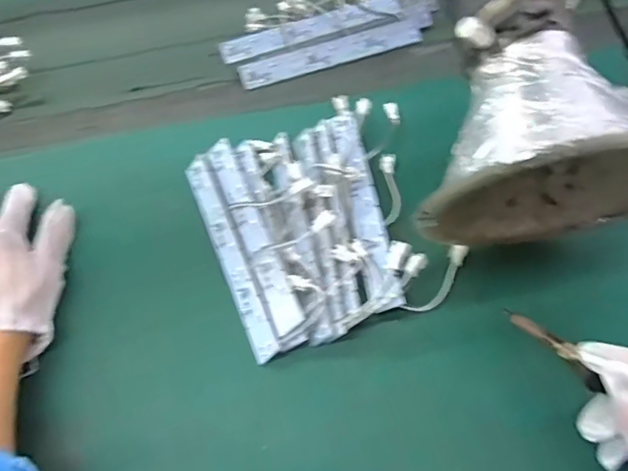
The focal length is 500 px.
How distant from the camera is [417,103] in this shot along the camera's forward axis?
47.1cm

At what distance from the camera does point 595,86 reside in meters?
0.282

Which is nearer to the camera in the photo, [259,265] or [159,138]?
[259,265]

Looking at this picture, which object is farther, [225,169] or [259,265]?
[225,169]

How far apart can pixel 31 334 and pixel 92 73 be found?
1.067ft

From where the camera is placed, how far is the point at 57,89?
560mm

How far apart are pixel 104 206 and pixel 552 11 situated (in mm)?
384

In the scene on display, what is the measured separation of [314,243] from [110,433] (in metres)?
0.195

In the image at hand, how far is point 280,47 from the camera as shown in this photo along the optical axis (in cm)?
52.6

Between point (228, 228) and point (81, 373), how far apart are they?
0.151 m

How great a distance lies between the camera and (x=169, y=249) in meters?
0.448

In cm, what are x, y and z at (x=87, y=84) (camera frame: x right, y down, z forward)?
(-24.4, -16.4, 55.8)

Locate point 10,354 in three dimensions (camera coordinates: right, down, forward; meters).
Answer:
(-0.204, 0.080, 0.350)

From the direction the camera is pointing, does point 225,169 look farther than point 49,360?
Yes

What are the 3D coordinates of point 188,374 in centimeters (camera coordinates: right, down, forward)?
(-9.6, 10.7, 39.1)

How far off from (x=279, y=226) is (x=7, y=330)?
7.95 inches

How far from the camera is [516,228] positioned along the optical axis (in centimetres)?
38.2

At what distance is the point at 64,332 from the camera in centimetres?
39.4

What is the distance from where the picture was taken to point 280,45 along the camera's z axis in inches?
20.64

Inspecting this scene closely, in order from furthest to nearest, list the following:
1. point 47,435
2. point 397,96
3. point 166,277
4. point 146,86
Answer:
point 146,86
point 397,96
point 166,277
point 47,435

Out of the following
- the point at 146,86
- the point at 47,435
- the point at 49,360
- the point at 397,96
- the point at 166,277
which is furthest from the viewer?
the point at 146,86

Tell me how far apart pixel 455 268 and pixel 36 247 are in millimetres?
331

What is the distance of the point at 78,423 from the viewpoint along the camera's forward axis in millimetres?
349
